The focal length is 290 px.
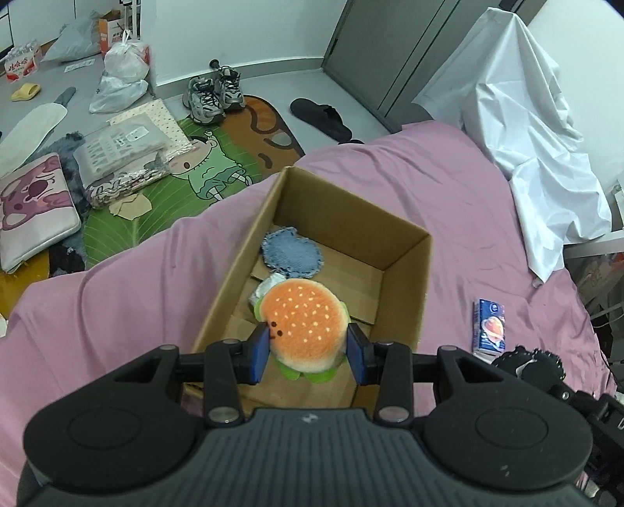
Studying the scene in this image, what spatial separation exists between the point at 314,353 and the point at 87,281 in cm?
26.0

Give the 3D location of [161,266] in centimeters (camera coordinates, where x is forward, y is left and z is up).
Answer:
(26.3, 14.7, -0.7)

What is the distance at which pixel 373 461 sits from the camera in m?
0.045

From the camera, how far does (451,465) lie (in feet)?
0.133

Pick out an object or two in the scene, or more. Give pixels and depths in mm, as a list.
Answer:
- open cardboard box (406,273): 274 mm
- plush burger (304,326): 138 mm
- white sheet (527,117): 541 mm

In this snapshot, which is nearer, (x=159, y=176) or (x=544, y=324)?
(x=544, y=324)

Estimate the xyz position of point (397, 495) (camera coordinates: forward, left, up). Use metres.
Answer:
(0.036, -0.015, -0.040)

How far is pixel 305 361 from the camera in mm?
133

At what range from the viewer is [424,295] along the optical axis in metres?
0.227

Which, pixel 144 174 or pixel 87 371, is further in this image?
pixel 144 174

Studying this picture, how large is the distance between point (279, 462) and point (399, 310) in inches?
9.09

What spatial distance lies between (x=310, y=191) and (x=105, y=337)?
241 mm

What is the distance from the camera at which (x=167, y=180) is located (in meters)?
0.804

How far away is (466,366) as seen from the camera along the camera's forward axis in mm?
81

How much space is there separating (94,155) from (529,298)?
1.174 metres

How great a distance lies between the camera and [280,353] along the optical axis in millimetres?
135

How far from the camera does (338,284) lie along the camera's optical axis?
0.309 meters
